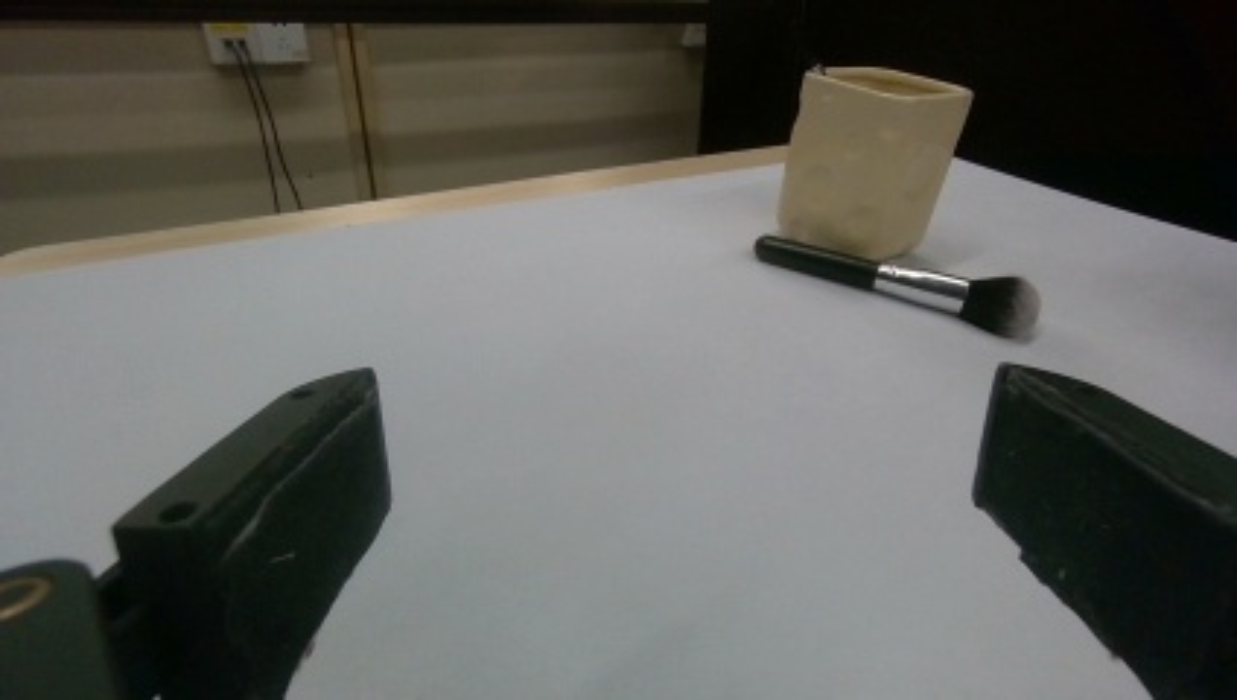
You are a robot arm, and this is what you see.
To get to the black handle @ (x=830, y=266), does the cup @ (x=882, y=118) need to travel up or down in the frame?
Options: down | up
down
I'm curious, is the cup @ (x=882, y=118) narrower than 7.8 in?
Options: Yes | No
Yes
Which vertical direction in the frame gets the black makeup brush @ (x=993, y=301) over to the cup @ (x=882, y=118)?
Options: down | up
up
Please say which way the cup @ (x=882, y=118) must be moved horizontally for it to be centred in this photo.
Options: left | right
left
